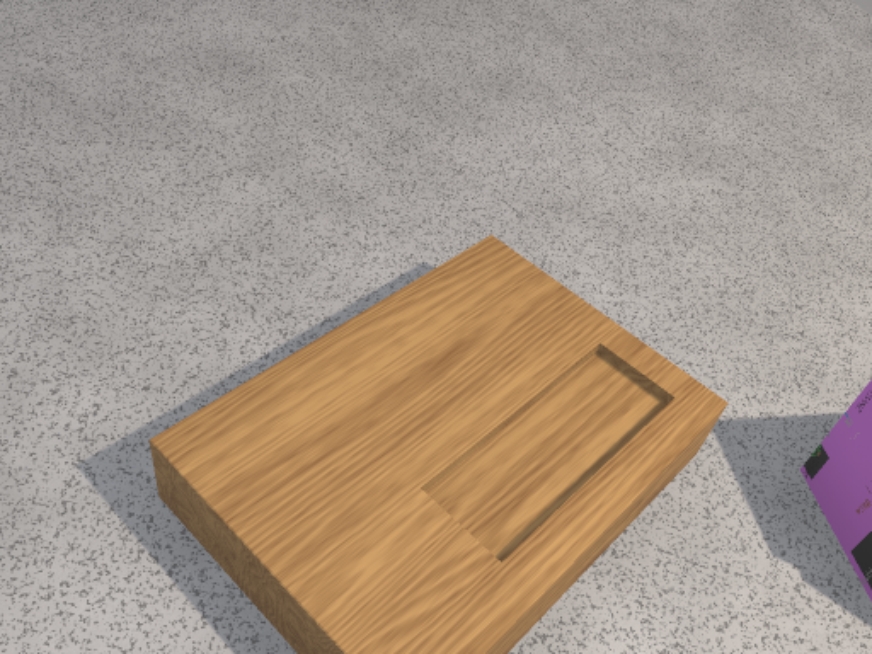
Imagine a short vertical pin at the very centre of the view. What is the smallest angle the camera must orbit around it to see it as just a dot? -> approx. 44 degrees
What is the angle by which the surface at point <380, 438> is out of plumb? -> approx. 90 degrees
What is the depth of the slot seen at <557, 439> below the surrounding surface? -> approx. 0.7 cm
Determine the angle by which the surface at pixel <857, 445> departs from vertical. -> approx. 0 degrees
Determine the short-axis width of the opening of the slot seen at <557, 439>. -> approx. 4.2 cm
